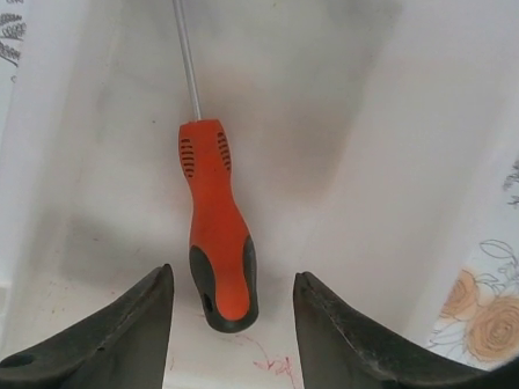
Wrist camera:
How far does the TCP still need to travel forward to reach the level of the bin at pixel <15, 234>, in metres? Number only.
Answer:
0.028
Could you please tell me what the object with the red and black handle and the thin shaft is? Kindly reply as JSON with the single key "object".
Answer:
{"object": "screwdriver"}
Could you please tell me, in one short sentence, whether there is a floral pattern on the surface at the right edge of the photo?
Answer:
Yes, there is a floral pattern on the surface at the right edge.
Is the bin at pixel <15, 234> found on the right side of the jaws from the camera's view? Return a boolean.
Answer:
False
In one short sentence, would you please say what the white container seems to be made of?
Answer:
The white container seems to be made of plastic.
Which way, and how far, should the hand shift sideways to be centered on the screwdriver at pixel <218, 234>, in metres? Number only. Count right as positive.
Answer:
-0.005
